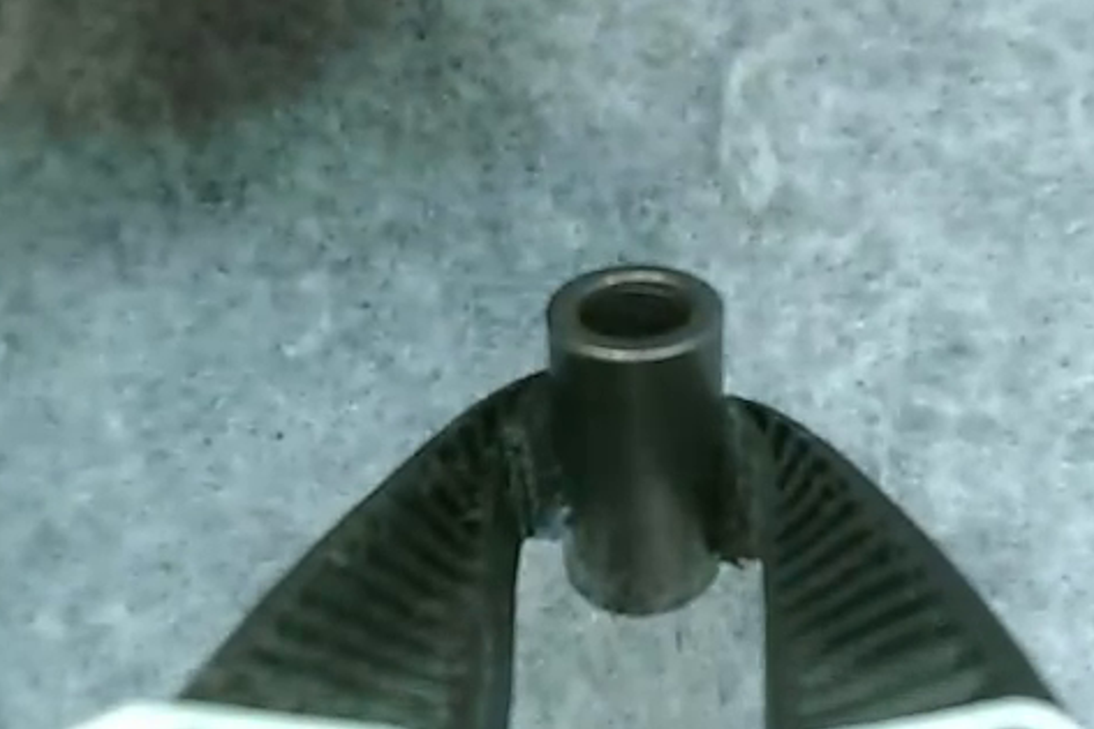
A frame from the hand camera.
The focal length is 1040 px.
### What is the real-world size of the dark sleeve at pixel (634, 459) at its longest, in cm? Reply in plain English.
Approximately 3.9 cm.

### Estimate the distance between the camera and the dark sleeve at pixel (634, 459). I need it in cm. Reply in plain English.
It's roughly 11.0 cm from the lens.

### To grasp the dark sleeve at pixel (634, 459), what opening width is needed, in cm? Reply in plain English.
Somewhere near 2.0 cm.

